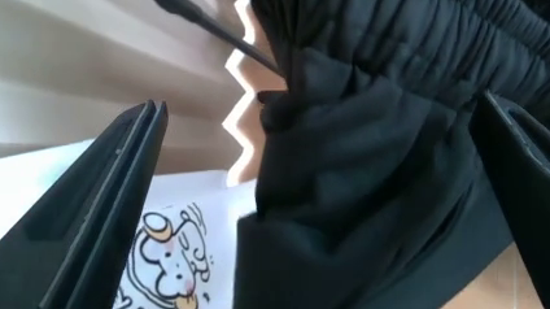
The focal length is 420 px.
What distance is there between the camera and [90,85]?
83.0 centimetres

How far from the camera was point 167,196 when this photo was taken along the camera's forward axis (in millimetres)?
749

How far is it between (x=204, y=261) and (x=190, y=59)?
59.4 cm

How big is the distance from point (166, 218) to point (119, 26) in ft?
1.405

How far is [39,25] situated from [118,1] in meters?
0.250

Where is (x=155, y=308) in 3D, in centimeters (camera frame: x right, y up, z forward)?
(-14.8, -19.0, 54.1)

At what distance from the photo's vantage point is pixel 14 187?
0.568m

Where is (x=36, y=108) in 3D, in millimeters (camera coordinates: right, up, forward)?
(-396, 77, 711)

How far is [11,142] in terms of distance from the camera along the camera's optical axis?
0.648 meters

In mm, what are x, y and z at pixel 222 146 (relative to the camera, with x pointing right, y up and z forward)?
(-160, 28, 1314)

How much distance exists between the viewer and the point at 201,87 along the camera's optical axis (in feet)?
3.794

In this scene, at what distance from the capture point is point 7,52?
65.3cm

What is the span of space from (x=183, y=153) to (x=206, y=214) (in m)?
0.368

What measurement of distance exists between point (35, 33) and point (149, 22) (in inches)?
13.10

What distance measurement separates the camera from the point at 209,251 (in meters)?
0.720

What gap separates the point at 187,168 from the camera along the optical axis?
3.654 ft

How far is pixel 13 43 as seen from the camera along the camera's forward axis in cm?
65.5
